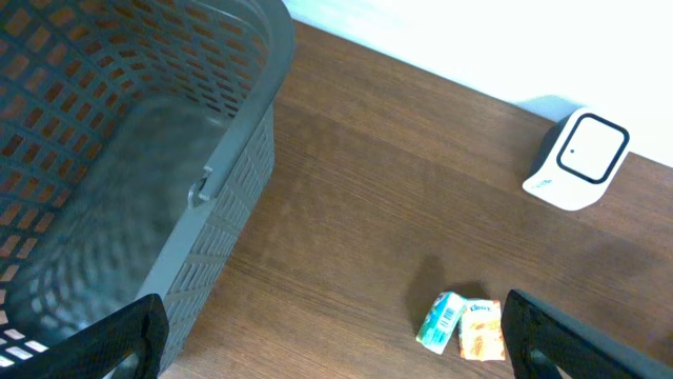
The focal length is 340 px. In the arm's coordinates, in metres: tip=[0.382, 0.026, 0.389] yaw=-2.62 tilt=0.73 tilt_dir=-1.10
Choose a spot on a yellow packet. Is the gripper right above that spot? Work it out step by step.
Yellow packet: pixel (482, 343)
Going straight down, the gripper lands at: (322, 291)
Gap right in the image ≈ 0.214 m
Gap up in the image ≈ -0.065 m
Image right, in the arm's axes = (cos(yaw), sin(yaw)) = (cos(-2.62), sin(-2.62)) = (-0.867, -0.498)
Image up, in the arm's axes = (-sin(yaw), cos(yaw)) = (0.498, -0.867)
Move = gap right × image right + gap up × image up = 0.214 × (-0.867, -0.498) + (-0.065) × (0.498, -0.867) = (-0.218, -0.050) m
New position = tip + move = (0.382, 0.026) + (-0.218, -0.050) = (0.164, -0.024) m
Length of the move = √((-0.218)² + (-0.050)²) = 0.224 m
Lined up (within 0.02 m)? 0.224 ≥ 0.02, so no
